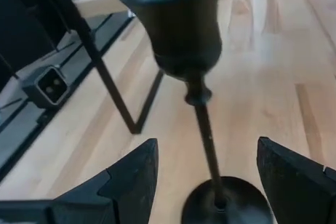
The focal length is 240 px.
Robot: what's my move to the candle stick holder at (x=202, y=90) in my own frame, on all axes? Left 0.006m / up 0.032m / back 0.009m
